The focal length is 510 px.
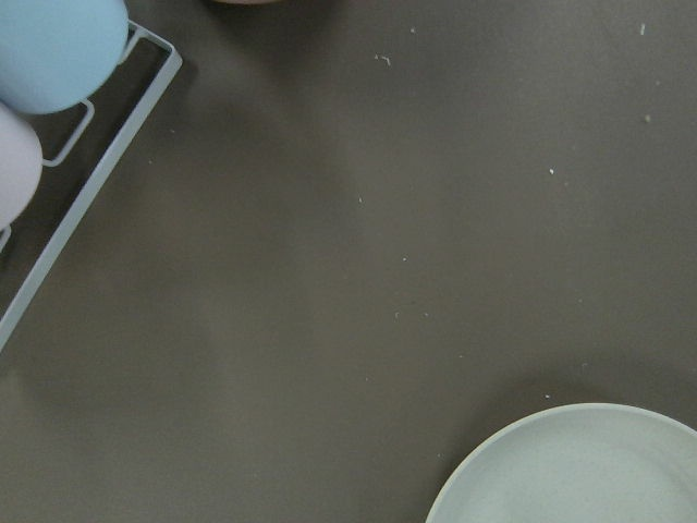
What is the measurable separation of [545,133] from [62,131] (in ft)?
0.86

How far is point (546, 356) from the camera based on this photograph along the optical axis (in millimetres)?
269

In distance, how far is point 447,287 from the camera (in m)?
0.27

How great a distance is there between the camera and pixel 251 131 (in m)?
0.28

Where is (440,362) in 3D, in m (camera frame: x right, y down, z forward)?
(0.048, 0.052, 0.268)

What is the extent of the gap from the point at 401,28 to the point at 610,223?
6.14 inches

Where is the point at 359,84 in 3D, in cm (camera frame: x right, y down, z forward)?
(0.6, -9.9, 27.7)

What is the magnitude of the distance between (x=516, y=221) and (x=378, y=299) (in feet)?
0.28

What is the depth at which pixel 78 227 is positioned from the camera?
27.1 cm

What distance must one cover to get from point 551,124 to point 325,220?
134 mm

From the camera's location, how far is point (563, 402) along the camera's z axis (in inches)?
10.54

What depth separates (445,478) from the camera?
265 mm

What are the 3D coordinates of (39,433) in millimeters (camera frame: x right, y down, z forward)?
(-162, 88, 264)

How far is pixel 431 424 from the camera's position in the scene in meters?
0.27

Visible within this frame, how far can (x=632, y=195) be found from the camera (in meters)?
0.27

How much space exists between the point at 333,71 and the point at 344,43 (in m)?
0.02

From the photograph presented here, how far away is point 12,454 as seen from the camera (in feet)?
0.86

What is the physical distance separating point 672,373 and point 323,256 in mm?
196
